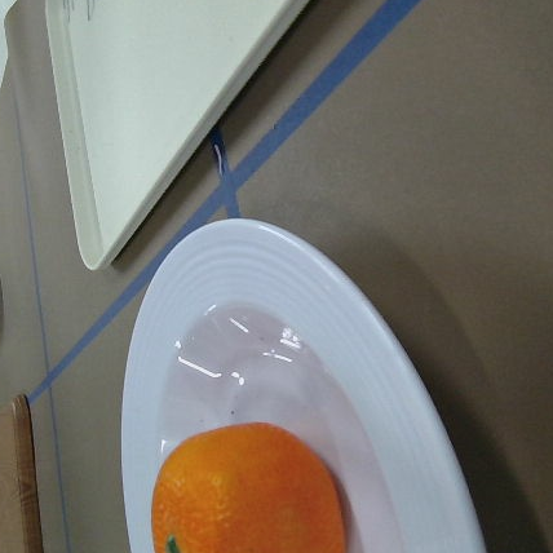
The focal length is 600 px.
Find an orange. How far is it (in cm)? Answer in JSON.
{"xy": [246, 520], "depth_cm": 17.8}
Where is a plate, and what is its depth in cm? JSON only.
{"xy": [255, 332], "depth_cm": 22.5}
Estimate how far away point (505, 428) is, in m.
0.158
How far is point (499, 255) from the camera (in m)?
0.157
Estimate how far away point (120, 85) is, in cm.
38.5
